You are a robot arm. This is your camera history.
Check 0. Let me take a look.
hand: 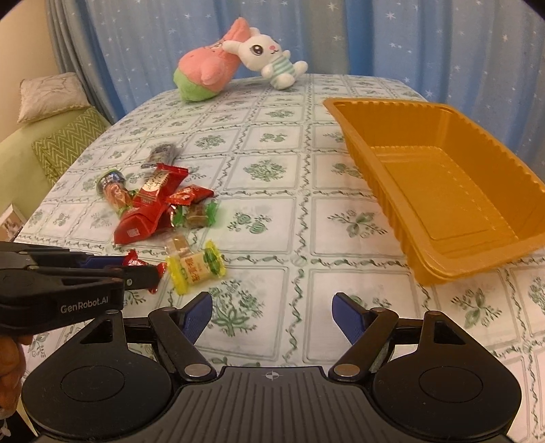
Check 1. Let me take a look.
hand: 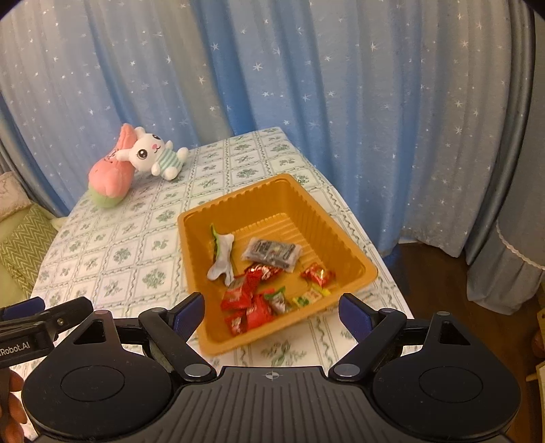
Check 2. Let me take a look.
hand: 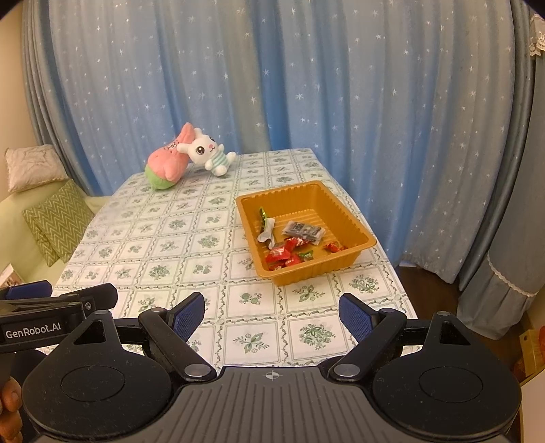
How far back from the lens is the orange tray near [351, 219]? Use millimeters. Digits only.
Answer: 471
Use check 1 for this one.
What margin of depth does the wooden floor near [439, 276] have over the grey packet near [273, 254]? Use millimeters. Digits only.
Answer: 715
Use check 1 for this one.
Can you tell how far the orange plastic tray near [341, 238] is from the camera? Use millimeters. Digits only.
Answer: 312
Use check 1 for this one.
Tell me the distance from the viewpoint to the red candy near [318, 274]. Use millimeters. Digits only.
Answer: 332
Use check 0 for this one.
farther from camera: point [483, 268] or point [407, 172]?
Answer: point [407, 172]
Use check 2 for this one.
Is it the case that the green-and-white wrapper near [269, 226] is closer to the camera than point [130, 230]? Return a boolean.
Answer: true
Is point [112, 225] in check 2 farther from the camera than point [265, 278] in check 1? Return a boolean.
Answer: true
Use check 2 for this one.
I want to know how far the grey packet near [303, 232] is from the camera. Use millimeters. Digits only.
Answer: 521
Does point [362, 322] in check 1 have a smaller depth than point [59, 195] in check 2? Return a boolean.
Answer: true
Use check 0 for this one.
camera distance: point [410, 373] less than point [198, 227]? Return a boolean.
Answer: true
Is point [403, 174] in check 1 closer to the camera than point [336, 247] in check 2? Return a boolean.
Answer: false
